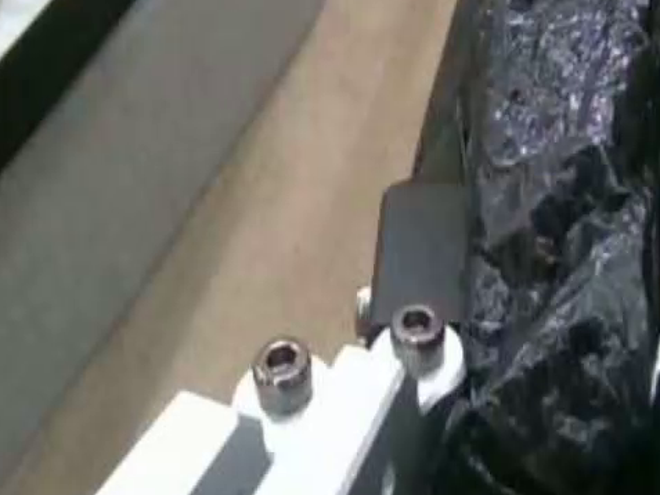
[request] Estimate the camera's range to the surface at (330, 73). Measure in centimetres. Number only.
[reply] 83.8
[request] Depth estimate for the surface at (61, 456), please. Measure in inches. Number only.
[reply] 25.1
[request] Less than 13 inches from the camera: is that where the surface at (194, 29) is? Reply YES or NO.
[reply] NO
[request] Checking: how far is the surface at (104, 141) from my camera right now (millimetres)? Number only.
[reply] 642
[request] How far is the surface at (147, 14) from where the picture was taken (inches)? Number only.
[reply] 25.8
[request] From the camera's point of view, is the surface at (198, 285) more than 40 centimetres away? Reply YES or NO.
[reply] YES
